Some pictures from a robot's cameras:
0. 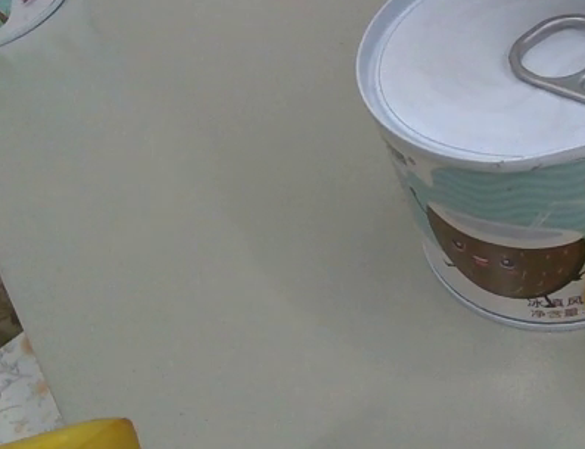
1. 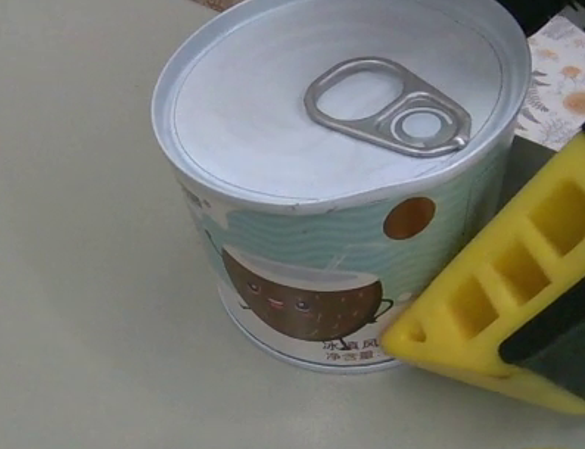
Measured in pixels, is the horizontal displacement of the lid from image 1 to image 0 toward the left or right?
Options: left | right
right
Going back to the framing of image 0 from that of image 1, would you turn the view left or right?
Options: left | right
left
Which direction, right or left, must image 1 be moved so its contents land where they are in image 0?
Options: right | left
right
